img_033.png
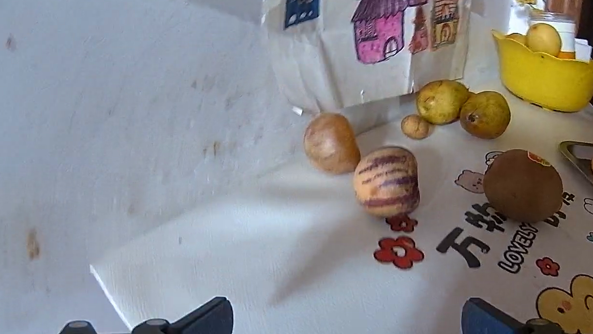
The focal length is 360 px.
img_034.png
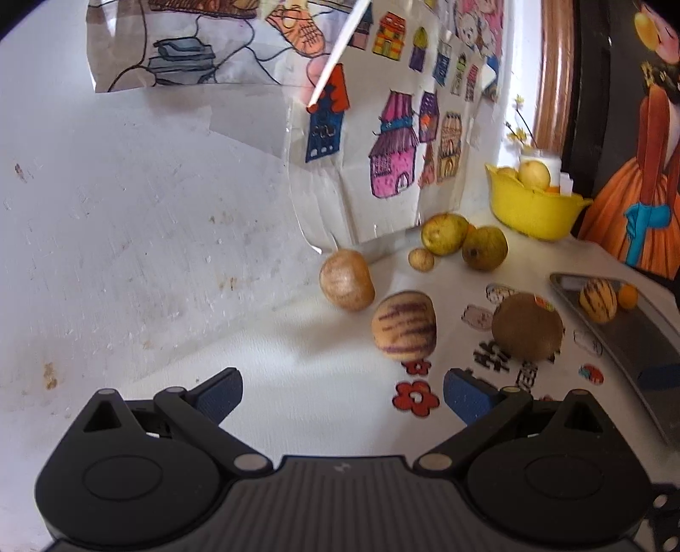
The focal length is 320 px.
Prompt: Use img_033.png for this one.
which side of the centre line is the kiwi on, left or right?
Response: Right.

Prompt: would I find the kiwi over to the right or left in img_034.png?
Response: Right.

